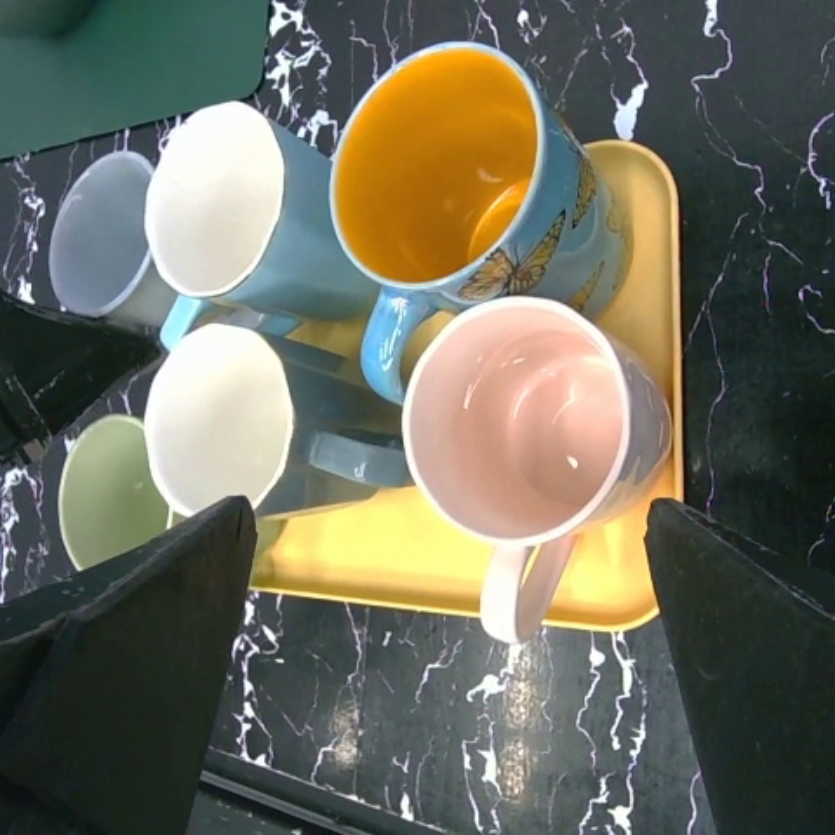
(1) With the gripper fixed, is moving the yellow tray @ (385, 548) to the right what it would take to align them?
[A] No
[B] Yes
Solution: [B]
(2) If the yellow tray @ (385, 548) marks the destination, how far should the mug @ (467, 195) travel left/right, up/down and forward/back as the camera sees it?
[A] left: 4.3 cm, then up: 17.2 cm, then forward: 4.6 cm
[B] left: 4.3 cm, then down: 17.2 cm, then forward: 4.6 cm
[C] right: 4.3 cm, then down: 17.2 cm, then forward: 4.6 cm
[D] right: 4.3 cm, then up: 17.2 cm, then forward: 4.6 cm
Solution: [B]
